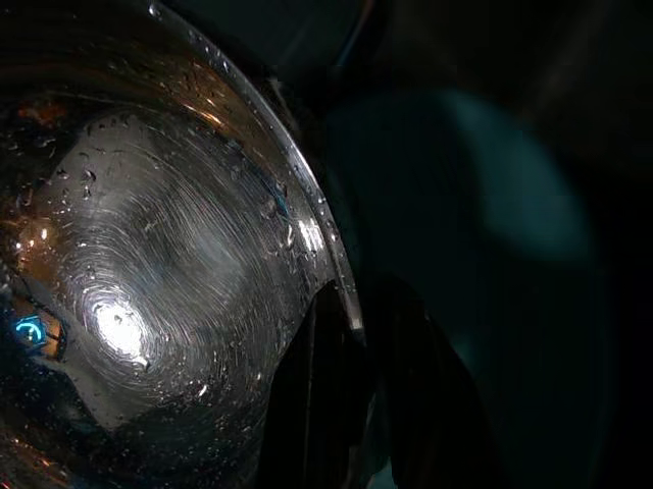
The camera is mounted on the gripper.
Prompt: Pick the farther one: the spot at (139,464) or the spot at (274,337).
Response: the spot at (139,464)

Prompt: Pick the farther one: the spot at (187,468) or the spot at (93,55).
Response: the spot at (187,468)

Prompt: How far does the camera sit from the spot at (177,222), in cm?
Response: about 13.5cm

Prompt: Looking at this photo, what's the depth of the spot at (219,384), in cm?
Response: about 13.5cm

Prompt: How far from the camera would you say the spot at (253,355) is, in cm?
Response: about 12.9cm

